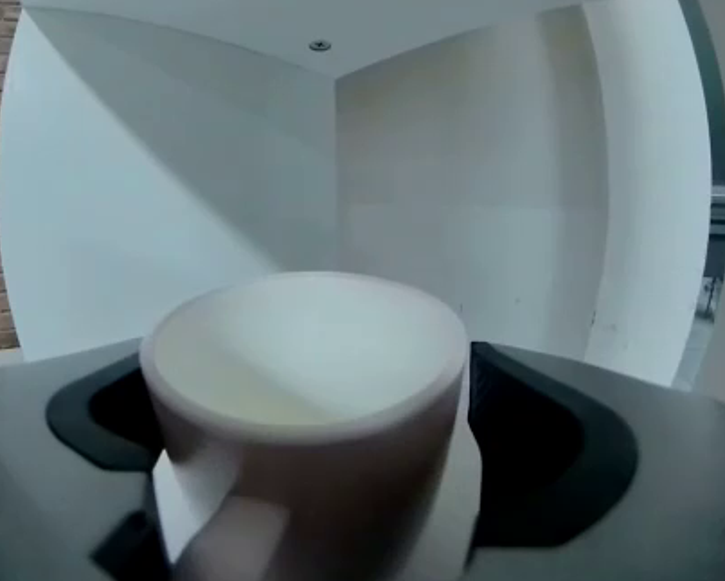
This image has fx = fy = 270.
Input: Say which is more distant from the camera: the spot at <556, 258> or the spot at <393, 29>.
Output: spot at <556, 258>
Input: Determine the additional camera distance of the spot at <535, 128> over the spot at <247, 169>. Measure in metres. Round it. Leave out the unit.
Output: 0.03
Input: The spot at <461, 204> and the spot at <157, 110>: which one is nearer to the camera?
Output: spot at <157, 110>
